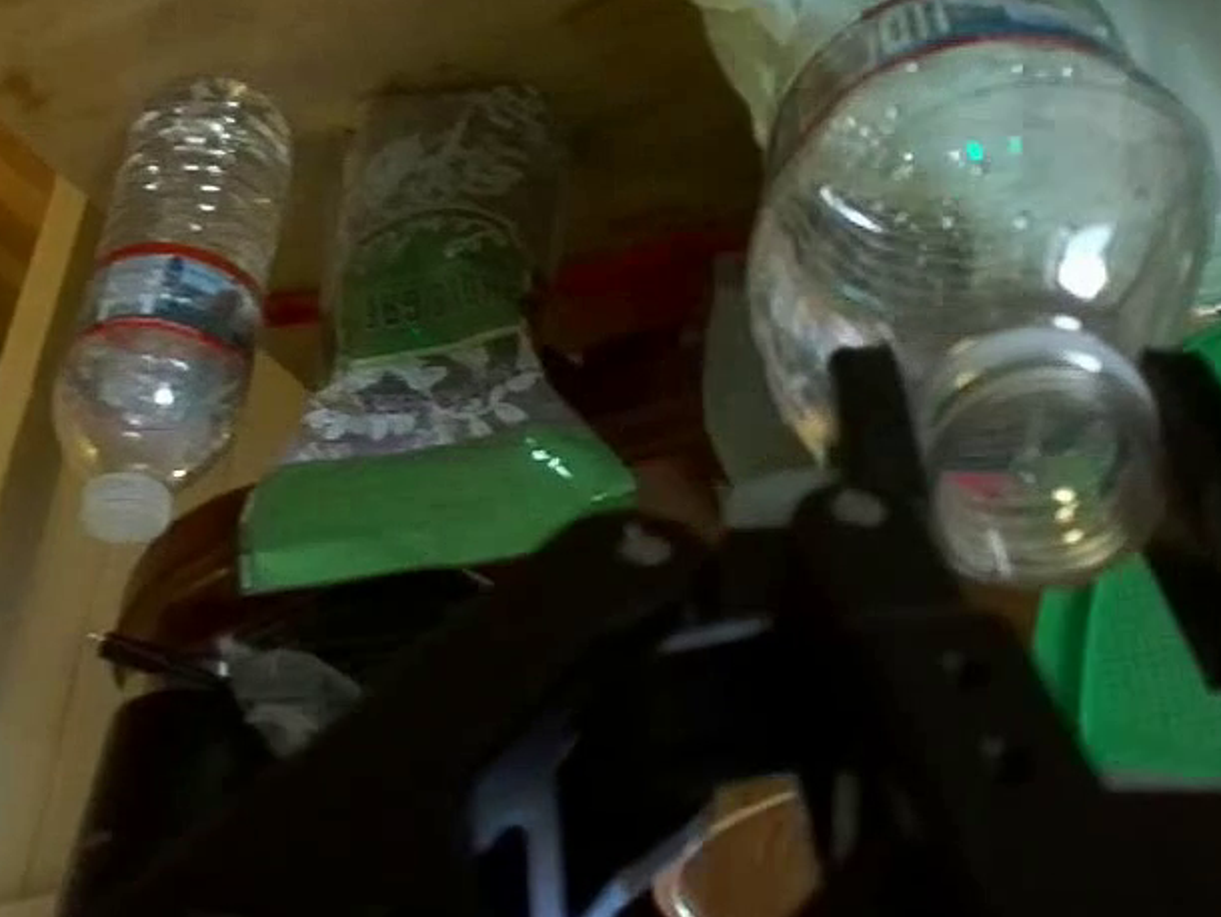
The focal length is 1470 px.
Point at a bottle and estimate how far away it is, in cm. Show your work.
Position in the image: (987, 203)
Endpoints: (763, 205), (1196, 285)
Apparent span = sqrt((1196 - 763)^2 + (285 - 205)^2) = 440 px
Real span ≈ 5.6 cm
Distance from the camera = focal length * real span / apparent span = 1470 * 5.6 / 440 = 18.7 cm
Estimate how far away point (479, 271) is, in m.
0.53
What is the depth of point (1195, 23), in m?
0.38
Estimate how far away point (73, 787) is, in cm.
79.9
